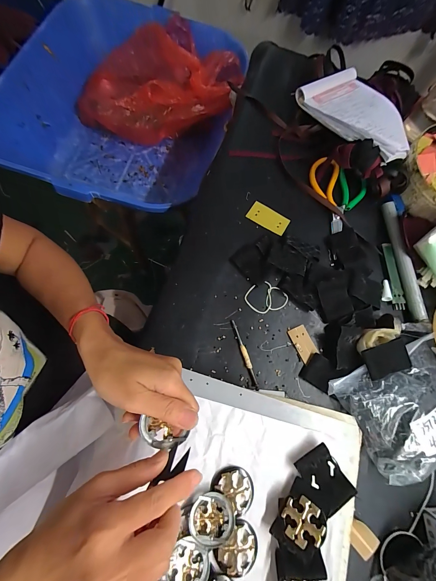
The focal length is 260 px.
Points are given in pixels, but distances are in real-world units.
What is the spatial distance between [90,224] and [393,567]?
50.09 inches

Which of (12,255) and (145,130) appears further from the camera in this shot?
(145,130)

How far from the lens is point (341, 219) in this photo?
44.0 cm

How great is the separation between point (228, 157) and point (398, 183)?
0.290 metres

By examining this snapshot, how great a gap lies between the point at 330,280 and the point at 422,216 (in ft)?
0.755

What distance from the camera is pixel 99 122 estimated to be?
2.441ft

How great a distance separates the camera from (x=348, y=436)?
0.304 metres

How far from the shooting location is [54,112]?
0.722 m

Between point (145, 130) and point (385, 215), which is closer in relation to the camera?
point (385, 215)

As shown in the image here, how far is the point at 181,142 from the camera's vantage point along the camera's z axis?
0.769 meters

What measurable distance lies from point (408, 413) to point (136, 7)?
114.1cm

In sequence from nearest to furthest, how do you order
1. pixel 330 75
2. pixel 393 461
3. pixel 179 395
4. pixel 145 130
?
pixel 179 395 < pixel 393 461 < pixel 330 75 < pixel 145 130

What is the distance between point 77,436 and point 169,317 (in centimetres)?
17.1

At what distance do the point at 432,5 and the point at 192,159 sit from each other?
3.359ft

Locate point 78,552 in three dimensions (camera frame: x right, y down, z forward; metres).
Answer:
(-0.091, 0.171, 0.169)

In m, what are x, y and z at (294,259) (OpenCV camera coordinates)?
(0.118, -0.047, 0.399)

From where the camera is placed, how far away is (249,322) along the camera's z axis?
380mm

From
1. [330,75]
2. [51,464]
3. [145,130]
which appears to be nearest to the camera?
[51,464]

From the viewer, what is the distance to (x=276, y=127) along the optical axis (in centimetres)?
48.8

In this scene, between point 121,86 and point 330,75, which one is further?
point 121,86

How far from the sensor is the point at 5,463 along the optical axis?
27.3 centimetres

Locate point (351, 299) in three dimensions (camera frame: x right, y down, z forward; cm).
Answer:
(20.2, 1.3, 39.2)

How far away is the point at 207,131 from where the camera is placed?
72.3 centimetres
